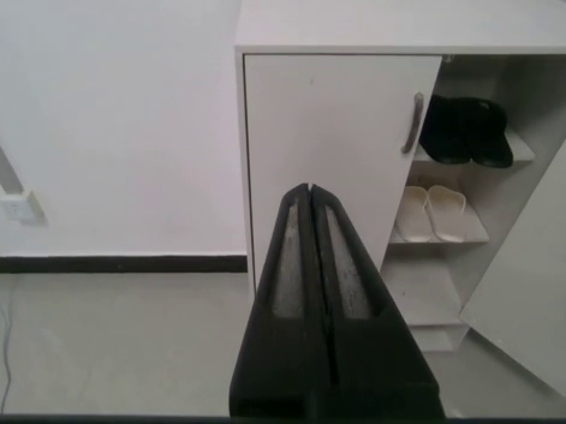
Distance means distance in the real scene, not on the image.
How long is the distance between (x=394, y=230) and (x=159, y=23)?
2.208ft

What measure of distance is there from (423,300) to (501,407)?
0.336 meters

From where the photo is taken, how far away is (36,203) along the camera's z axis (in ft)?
3.511

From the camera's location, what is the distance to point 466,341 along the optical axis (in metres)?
1.163

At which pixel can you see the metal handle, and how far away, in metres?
[415,123], 0.595 metres

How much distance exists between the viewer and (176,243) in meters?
1.201

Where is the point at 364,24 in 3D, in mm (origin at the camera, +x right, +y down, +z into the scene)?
(116, -266, 561)

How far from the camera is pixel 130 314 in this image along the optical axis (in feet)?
3.852

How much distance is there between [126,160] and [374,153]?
646mm

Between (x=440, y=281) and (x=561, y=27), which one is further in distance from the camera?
(x=440, y=281)

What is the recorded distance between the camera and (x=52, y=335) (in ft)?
3.676

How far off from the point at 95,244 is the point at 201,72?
66.4cm

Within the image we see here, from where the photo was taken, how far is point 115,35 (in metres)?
0.788

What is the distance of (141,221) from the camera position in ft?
3.727

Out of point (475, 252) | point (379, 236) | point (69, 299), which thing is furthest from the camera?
point (69, 299)

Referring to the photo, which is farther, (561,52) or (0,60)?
(0,60)

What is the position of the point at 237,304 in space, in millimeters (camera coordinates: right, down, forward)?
(-141, 286, 1209)

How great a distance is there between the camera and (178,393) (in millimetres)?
1028
